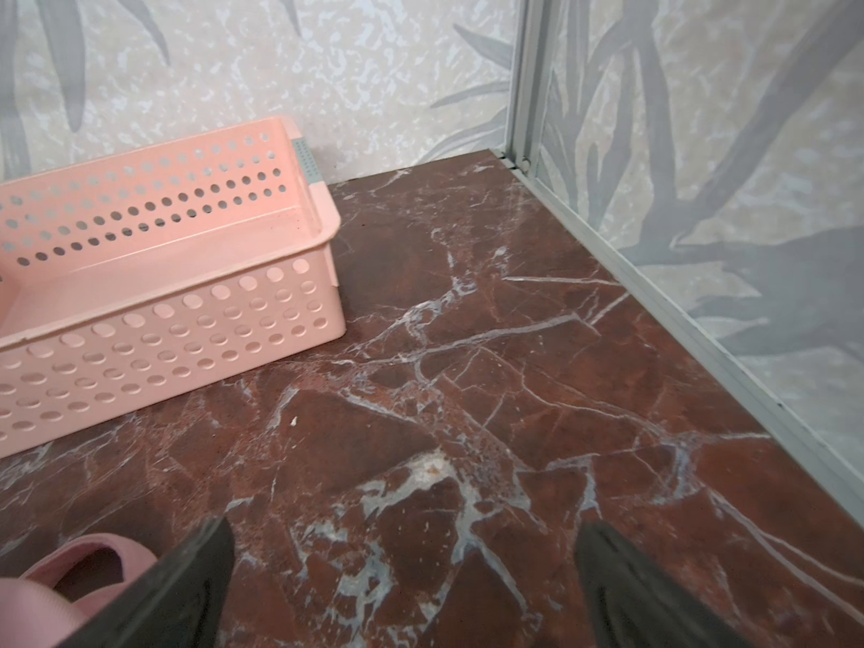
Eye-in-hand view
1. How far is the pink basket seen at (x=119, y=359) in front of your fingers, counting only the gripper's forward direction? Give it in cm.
11.5 cm
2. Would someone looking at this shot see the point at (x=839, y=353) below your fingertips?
no
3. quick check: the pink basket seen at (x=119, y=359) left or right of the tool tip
left
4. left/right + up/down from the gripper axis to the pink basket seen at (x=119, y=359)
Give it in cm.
left by 16.3 cm / down by 2.2 cm
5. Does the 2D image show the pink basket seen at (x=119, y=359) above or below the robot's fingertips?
above
